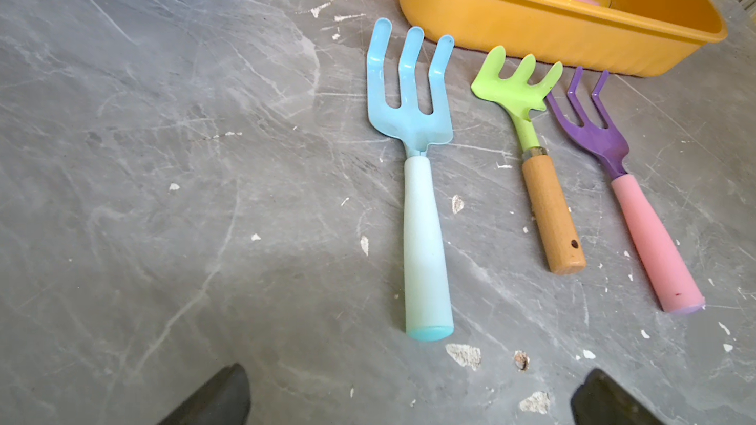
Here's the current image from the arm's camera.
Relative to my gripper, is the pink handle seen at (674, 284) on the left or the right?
right
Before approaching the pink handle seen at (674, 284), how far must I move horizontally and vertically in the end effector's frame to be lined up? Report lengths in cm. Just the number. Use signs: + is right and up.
19.1, -7.6
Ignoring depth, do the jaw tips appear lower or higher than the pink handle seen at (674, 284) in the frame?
lower
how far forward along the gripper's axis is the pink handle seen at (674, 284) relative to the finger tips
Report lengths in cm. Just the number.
12.7
